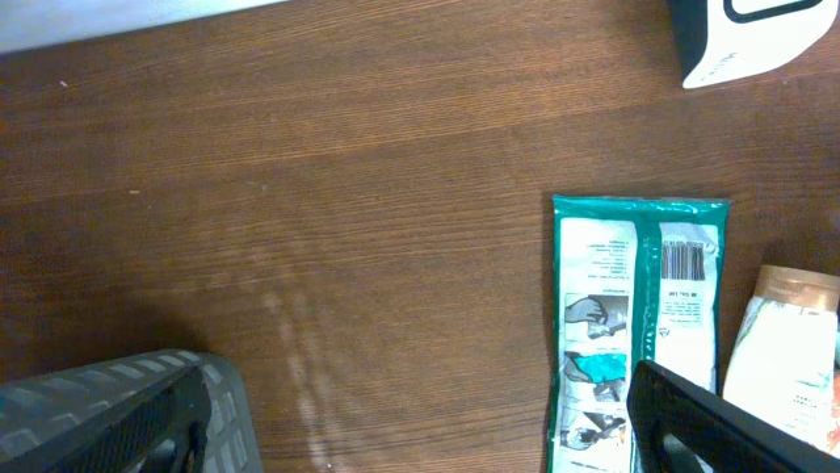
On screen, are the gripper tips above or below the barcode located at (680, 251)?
below
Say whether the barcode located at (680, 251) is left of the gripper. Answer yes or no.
no
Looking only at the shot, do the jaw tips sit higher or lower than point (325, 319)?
lower
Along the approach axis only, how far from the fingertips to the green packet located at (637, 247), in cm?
approx. 23.6 centimetres
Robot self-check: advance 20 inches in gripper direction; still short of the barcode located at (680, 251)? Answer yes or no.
no
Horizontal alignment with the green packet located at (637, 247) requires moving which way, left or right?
right
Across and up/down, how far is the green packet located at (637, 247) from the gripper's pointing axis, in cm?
right by 17.6 centimetres and down by 8.7 centimetres
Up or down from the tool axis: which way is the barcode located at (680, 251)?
down
